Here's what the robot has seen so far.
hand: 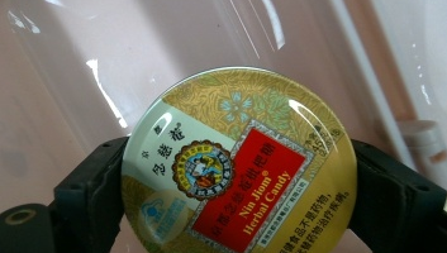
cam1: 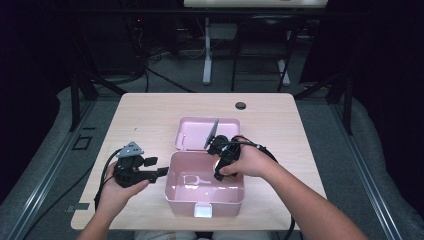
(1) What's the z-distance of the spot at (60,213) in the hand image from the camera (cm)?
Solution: 5.8
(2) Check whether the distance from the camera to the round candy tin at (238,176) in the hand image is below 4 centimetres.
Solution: no
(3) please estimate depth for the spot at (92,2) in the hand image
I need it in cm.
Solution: 19.0
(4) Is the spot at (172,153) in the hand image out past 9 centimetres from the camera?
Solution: no
